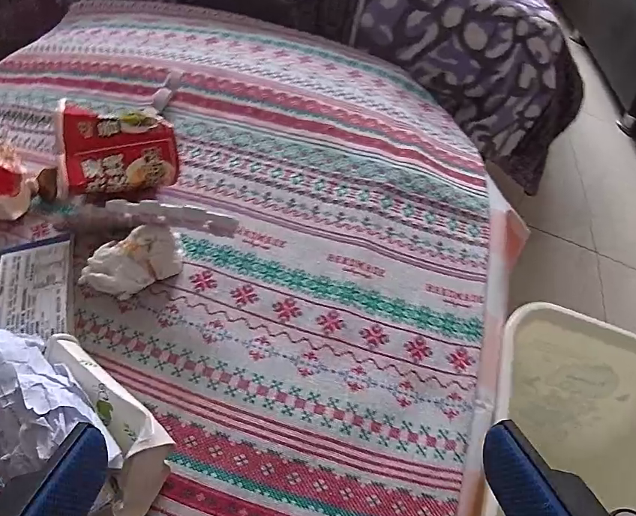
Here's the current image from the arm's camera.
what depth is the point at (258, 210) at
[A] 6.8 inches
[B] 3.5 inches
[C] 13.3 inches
[C] 13.3 inches

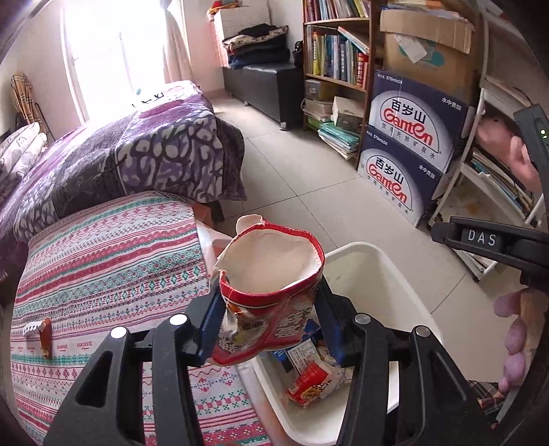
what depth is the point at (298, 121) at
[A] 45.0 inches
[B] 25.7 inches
[A] 45.0 inches

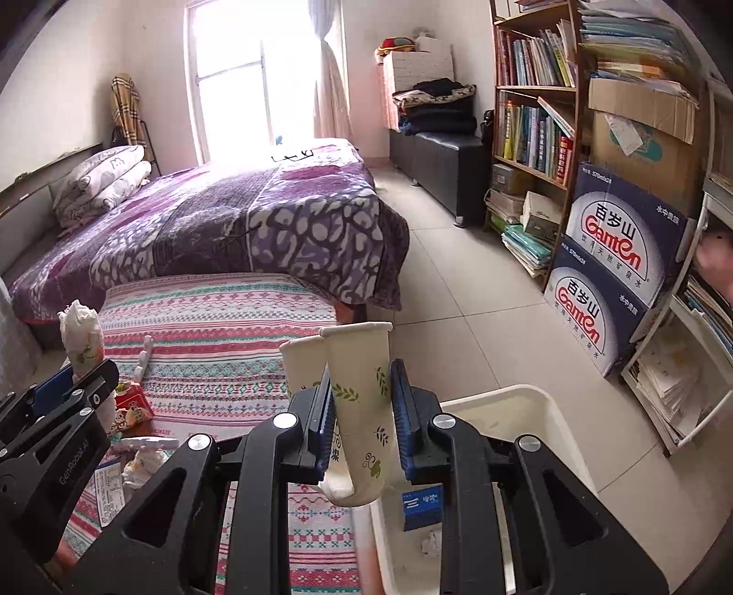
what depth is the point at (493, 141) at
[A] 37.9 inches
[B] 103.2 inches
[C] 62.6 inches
[A] 37.9 inches

